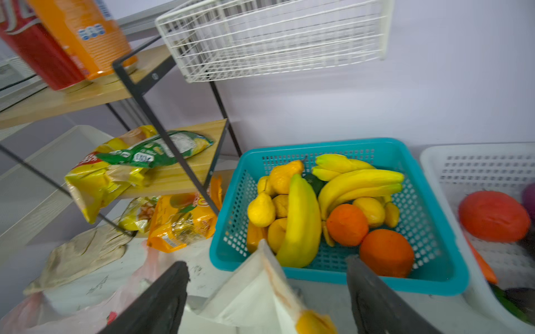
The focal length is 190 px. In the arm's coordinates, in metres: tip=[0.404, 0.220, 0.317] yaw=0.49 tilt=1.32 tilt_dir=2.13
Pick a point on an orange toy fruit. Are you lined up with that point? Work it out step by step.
Orange toy fruit: at (387, 254)
Going straight down, the gripper lands at: (290, 313)
Error right in the image ≈ 0.136 m
Error up in the image ≈ 0.086 m
Image right, in the arm's axes = (cos(yaw), sin(yaw)) = (cos(0.49), sin(0.49)) = (0.882, 0.471)
Image up, in the arm's axes = (-sin(yaw), cos(yaw)) = (-0.471, 0.882)
Move = error right * image right + error up * image up = 0.136 * (0.882, 0.471) + 0.086 * (-0.471, 0.882) = (0.079, 0.140) m
Target = tip + move = (0.404, 0.220) + (0.079, 0.140) = (0.483, 0.360) m
Distance to move = sqrt(0.079^2 + 0.140^2) = 0.161 m
Lined up (within 0.02 m)? 0.161 >= 0.02, so no
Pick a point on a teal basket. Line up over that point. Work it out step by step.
Teal basket: at (439, 274)
Going straight down, the gripper lands at: (290, 313)
Error right in the image ≈ 0.180 m
Error up in the image ≈ 0.053 m
Image right, in the arm's axes = (cos(yaw), sin(yaw)) = (cos(0.49), sin(0.49)) = (0.882, 0.471)
Image up, in the arm's axes = (-sin(yaw), cos(yaw)) = (-0.471, 0.882)
Move = error right * image right + error up * image up = 0.180 * (0.882, 0.471) + 0.053 * (-0.471, 0.882) = (0.134, 0.132) m
Target = tip + move = (0.404, 0.220) + (0.134, 0.132) = (0.538, 0.352) m
Distance to move = sqrt(0.134^2 + 0.132^2) = 0.188 m
Lined up already (within 0.02 m)? 0.188 >= 0.02, so no
